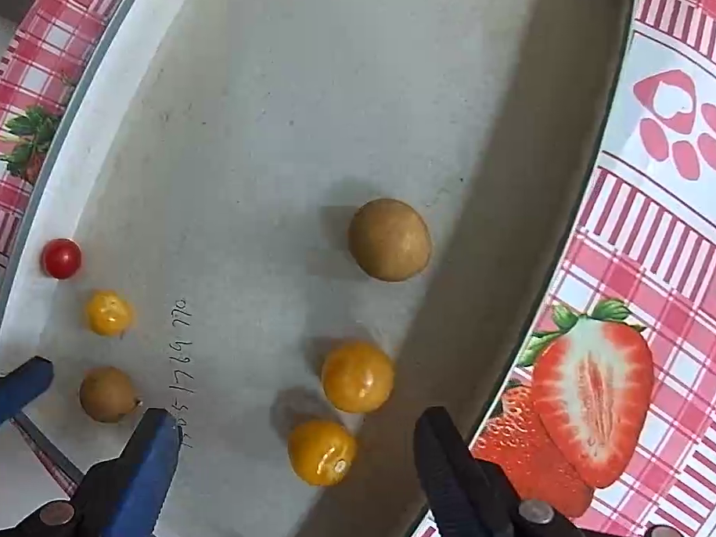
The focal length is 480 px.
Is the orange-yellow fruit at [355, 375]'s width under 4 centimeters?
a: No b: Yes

b

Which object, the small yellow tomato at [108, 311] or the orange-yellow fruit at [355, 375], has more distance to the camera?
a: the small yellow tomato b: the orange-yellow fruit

a

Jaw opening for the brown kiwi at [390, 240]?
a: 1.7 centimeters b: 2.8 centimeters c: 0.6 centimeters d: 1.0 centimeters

b

